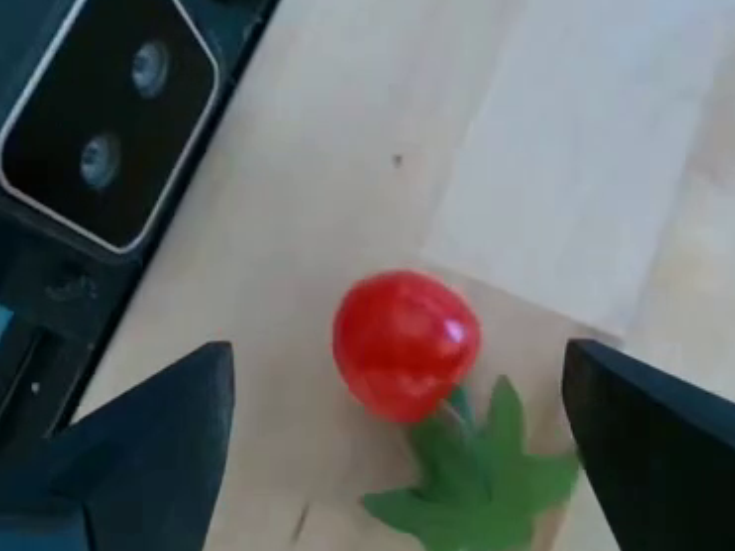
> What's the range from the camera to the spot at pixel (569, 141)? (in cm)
13.4 centimeters
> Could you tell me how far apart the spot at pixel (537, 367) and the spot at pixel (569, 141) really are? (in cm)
4.7 centimeters
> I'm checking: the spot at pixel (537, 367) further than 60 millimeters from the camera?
yes
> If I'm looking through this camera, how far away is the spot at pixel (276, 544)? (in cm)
11.8 centimeters
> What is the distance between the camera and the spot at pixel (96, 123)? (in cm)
9.7 centimeters
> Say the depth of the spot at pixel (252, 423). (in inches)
4.8 inches
